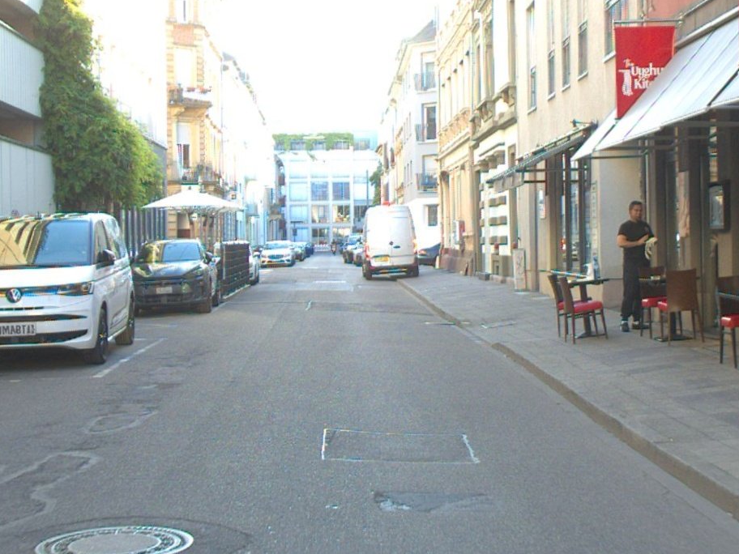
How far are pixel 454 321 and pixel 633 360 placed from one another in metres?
11.2

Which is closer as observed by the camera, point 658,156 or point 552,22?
point 658,156

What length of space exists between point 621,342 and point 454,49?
34.2 meters

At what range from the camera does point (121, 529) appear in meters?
7.03

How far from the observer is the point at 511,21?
35160 mm

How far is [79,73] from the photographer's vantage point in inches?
1294

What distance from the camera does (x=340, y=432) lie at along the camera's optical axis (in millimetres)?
10589

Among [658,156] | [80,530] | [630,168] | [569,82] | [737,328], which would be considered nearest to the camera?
[80,530]

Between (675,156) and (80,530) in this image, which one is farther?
(675,156)

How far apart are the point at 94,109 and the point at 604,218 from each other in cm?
1520

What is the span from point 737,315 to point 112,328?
26.7ft

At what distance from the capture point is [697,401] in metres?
11.5

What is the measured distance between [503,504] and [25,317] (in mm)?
9610

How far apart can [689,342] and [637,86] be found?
3.55 meters

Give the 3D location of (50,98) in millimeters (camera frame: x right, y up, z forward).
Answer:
(-7779, 4152, 31856)

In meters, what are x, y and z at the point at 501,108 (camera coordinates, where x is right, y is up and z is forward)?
(3.69, 4.47, 36.34)

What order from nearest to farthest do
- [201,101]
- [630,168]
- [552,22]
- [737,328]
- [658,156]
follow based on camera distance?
1. [737,328]
2. [658,156]
3. [630,168]
4. [552,22]
5. [201,101]

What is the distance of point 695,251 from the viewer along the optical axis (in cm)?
1721

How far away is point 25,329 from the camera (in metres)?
15.8

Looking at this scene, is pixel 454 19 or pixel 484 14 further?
pixel 454 19

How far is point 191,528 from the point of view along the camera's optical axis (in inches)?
282

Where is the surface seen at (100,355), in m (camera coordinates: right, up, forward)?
(-3.39, -0.93, 16.48)

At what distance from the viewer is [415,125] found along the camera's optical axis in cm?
7252
